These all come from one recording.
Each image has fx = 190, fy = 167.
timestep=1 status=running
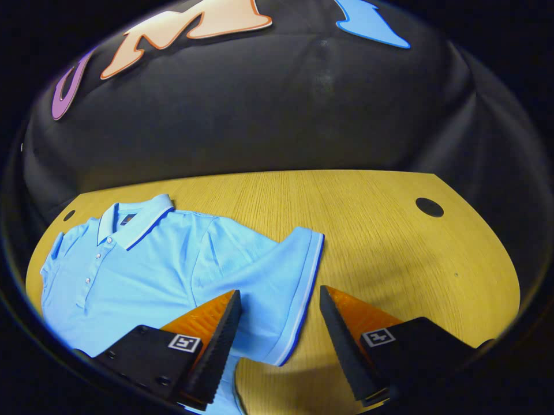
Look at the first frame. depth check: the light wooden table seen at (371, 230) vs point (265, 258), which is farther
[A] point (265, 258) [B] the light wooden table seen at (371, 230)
B
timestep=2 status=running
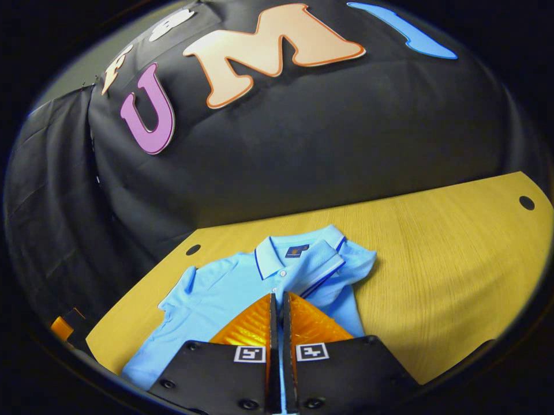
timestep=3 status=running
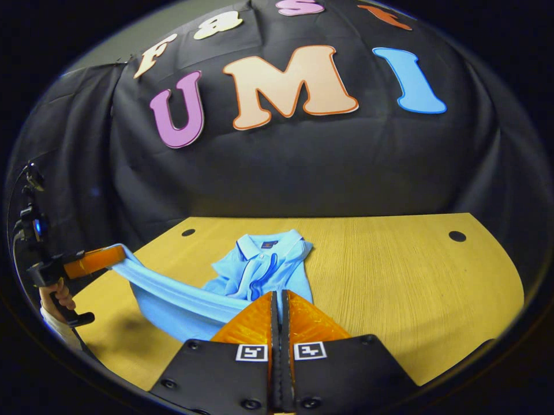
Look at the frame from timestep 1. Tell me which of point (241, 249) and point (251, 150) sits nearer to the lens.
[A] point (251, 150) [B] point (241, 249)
B
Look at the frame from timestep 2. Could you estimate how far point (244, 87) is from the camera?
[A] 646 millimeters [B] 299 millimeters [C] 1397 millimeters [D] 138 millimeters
B
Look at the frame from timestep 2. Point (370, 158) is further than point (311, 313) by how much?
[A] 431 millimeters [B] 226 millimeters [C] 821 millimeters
B
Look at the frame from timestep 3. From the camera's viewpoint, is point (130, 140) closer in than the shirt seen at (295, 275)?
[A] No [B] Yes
A
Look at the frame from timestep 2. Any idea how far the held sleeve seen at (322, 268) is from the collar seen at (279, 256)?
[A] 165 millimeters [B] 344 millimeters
A
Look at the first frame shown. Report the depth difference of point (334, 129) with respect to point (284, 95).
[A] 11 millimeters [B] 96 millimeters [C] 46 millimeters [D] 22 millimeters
C
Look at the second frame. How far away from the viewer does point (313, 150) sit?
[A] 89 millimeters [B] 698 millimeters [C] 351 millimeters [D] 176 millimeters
C
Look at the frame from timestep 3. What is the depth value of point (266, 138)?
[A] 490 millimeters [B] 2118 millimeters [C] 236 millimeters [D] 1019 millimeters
A
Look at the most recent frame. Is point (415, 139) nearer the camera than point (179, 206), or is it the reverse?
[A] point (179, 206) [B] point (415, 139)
B
